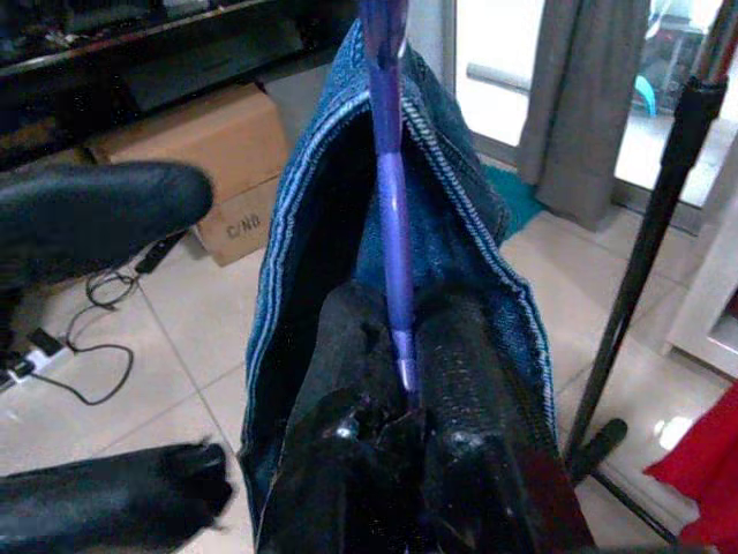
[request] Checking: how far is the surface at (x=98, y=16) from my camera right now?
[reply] 96.2 centimeters.
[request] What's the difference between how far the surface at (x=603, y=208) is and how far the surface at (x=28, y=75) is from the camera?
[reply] 29.8 centimeters.
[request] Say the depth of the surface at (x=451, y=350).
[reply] 6.7 centimeters.
